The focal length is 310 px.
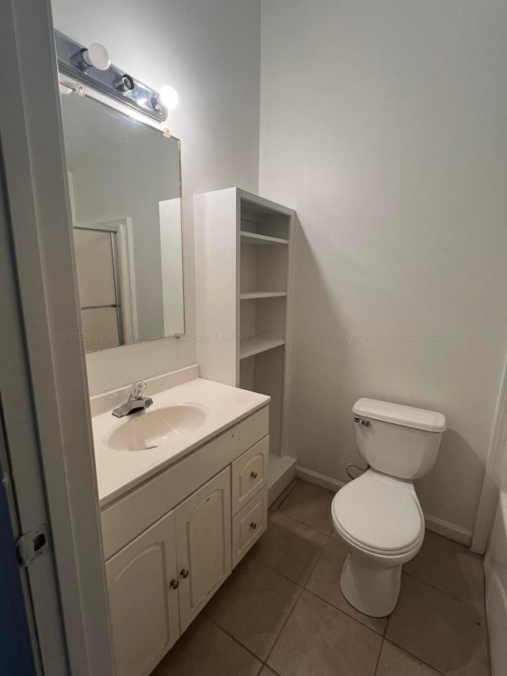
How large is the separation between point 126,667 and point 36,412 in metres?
0.96

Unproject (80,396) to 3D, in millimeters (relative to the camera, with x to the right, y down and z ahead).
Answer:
(-301, 102, 537)

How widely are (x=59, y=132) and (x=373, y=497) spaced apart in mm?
1651

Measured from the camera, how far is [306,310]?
196 centimetres

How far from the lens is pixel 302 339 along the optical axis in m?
2.01

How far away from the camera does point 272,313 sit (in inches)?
80.4

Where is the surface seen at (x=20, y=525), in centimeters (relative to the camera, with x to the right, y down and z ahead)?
(-36, 29, 47)

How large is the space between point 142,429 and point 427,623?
143 cm

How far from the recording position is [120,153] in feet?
4.03

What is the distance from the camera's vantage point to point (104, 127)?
45.8 inches

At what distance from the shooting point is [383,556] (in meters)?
1.16

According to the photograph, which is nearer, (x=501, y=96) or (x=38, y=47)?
(x=38, y=47)

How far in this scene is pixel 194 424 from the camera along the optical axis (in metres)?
1.35

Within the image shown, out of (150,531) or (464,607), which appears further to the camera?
(464,607)

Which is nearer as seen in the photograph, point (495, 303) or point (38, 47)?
point (38, 47)

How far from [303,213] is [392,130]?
0.58m

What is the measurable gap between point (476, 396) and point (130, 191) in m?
1.88

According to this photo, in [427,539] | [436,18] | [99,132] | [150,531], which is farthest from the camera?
[427,539]

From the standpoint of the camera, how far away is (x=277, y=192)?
1932mm

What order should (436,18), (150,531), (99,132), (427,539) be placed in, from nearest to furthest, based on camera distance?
(150,531) < (99,132) < (436,18) < (427,539)

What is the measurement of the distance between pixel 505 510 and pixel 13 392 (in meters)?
1.78

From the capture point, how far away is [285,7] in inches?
68.5

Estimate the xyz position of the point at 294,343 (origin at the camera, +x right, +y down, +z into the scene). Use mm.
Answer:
(271, 37, 2047)
